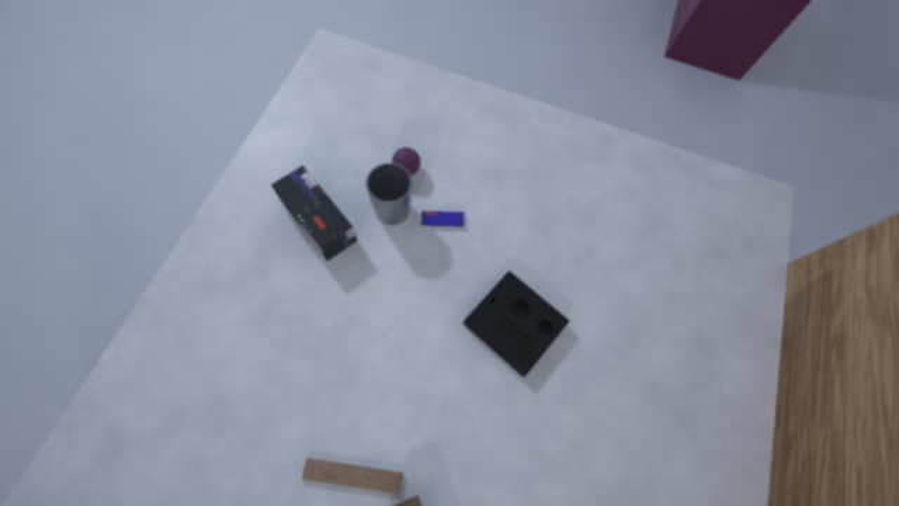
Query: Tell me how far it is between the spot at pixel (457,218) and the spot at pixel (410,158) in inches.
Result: Around 4.3 inches.
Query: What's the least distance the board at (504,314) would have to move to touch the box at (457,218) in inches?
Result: Around 3.7 inches.
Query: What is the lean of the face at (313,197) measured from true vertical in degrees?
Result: Around 90 degrees.
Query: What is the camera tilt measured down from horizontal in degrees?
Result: Around 68 degrees.
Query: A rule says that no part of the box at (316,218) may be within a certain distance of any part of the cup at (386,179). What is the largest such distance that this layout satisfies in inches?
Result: Around 1.5 inches.
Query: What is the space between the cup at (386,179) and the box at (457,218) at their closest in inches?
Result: Around 0.6 inches.
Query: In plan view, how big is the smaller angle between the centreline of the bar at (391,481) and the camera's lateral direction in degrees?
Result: Around 8 degrees.
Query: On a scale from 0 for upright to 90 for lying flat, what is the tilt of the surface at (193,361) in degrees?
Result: Around 90 degrees.
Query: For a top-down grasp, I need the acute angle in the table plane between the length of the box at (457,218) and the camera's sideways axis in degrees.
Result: Around 0 degrees.
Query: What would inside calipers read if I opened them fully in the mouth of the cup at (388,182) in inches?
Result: Around 2.2 inches.
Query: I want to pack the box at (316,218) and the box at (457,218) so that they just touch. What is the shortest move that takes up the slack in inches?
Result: Around 3.6 inches.
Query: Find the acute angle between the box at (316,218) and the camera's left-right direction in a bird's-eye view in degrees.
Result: Around 50 degrees.
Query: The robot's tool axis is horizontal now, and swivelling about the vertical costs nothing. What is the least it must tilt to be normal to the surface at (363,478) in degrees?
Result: Around 90 degrees.
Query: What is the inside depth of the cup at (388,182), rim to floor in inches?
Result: Around 2.7 inches.
